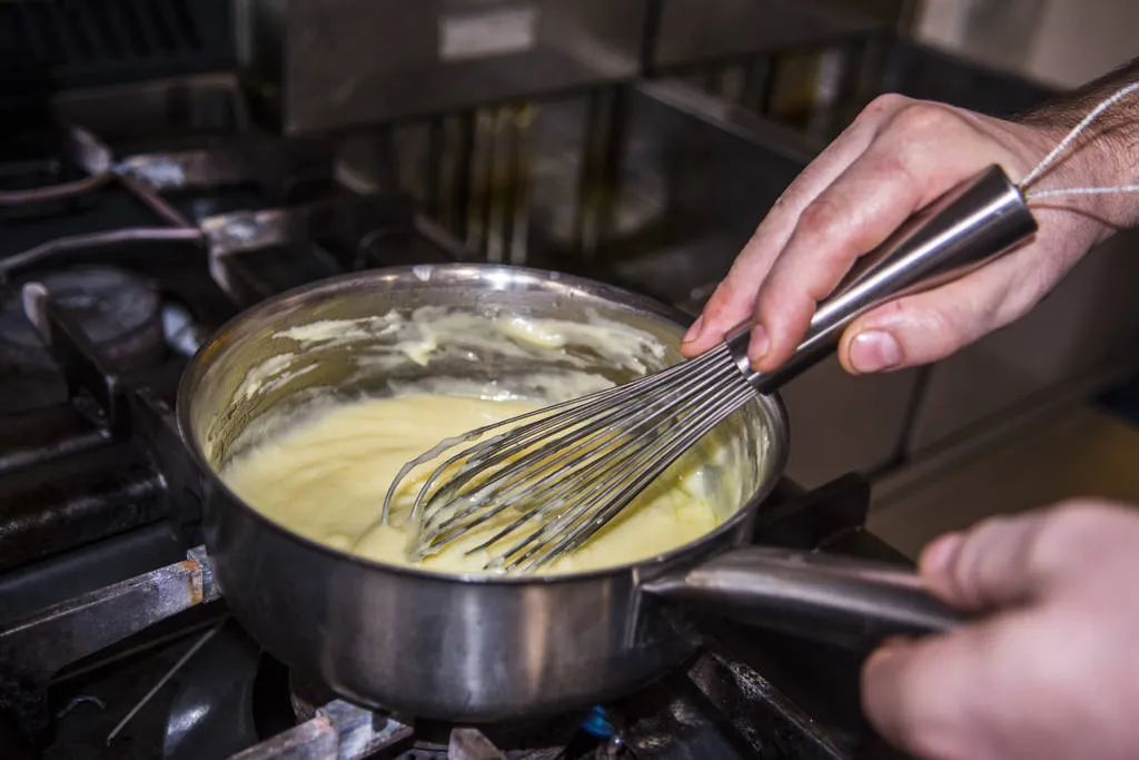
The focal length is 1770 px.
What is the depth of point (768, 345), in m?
0.603
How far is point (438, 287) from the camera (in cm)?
69.9
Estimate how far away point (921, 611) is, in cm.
52.4
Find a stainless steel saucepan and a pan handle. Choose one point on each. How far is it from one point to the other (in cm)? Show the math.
Stainless steel saucepan: pixel (485, 612), depth ≈ 54.6 cm
Pan handle: pixel (810, 595), depth ≈ 54.2 cm
Gap across the image ≈ 10.0 cm
Depth gap = 54.6 - 54.2 = 0.4 cm
Straight-line distance = √(gap across the image² + depth gap²) = √(10.0² + 0.4²) = 10.0 cm
